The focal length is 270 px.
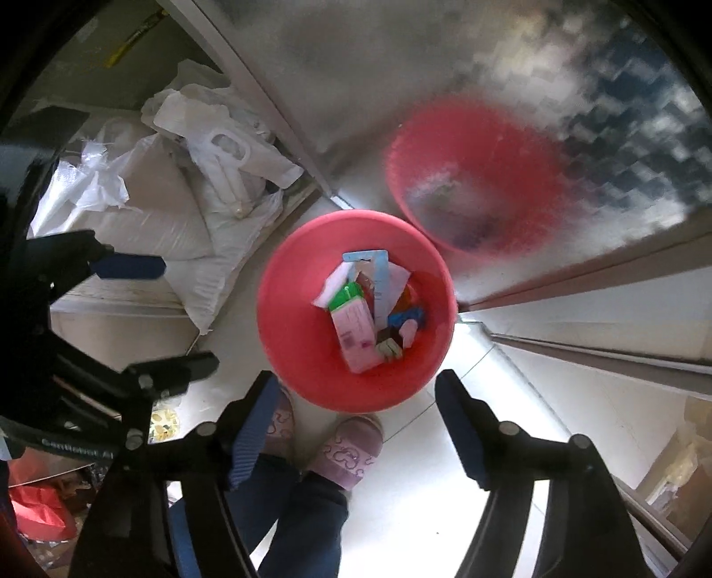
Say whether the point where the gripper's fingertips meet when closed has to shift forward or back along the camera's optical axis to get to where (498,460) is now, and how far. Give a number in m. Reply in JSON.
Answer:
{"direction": "back", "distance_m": 0.073}

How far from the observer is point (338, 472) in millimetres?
411

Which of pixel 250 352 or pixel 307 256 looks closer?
pixel 307 256

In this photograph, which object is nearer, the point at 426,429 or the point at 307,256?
the point at 307,256

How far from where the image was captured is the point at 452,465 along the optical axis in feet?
1.305

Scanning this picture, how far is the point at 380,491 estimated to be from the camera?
1.396 ft

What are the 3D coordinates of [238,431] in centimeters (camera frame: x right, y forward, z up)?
(-3.8, 7.3, -4.1)

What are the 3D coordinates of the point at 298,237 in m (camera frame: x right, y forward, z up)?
(-0.057, 0.249, 0.064)

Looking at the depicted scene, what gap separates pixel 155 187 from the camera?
0.236 metres

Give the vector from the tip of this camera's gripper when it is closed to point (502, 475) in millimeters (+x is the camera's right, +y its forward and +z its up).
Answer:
(36, -79, -7)

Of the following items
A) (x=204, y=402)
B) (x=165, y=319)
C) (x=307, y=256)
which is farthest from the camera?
(x=204, y=402)

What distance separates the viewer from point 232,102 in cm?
22.0

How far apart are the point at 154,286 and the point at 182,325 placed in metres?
0.122

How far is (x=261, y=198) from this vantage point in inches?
14.68

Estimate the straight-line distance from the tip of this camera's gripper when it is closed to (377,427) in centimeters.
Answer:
38.7

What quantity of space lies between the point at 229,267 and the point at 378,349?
26.8 cm

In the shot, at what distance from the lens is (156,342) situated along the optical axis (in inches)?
15.30

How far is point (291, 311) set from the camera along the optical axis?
30.7cm

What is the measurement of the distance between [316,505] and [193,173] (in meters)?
0.552

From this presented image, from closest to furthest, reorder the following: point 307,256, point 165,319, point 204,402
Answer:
point 307,256 < point 165,319 < point 204,402

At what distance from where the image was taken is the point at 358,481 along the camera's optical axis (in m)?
0.426

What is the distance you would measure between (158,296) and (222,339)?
182 millimetres

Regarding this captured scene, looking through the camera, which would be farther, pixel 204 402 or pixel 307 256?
pixel 204 402

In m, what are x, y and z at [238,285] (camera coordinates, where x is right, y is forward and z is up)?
(-0.234, 0.492, 0.036)

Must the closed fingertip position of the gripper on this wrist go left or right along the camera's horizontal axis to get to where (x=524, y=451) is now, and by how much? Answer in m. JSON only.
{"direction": "right", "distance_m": 0.047}

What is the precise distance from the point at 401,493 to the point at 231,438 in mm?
487

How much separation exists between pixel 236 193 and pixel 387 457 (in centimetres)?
50.2
